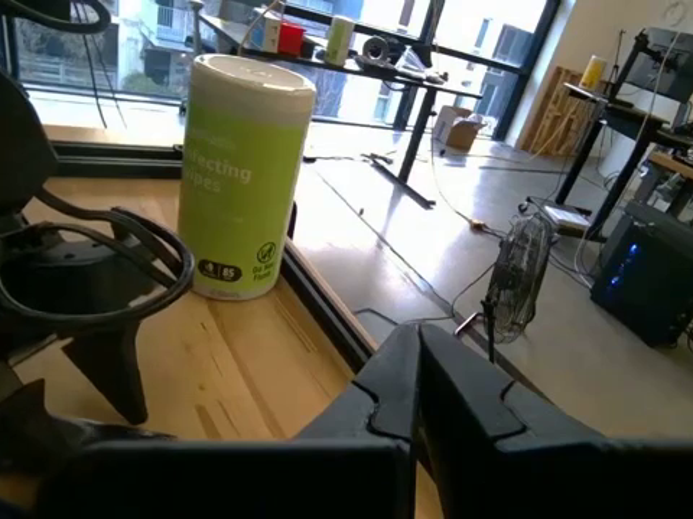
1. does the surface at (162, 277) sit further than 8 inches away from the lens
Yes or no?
yes
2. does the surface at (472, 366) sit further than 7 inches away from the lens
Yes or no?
no
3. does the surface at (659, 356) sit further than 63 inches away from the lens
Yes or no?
yes
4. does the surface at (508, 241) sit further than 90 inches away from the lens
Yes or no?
no
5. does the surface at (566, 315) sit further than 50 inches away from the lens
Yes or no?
yes
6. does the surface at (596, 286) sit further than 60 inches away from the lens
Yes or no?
yes
